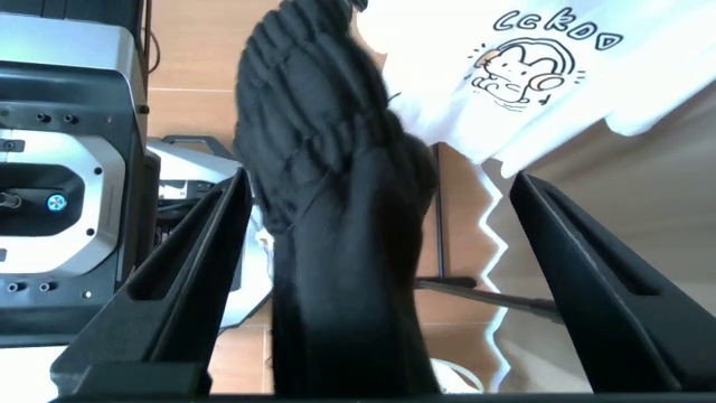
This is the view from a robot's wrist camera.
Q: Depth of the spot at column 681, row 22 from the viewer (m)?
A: The spot at column 681, row 22 is at a depth of 0.473 m.
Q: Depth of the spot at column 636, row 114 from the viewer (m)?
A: The spot at column 636, row 114 is at a depth of 0.671 m.
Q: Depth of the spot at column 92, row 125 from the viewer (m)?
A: The spot at column 92, row 125 is at a depth of 0.379 m.
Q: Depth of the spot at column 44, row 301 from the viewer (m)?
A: The spot at column 44, row 301 is at a depth of 0.342 m.
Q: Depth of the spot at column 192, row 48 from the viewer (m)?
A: The spot at column 192, row 48 is at a depth of 1.232 m.
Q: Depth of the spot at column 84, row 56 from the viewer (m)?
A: The spot at column 84, row 56 is at a depth of 0.364 m.
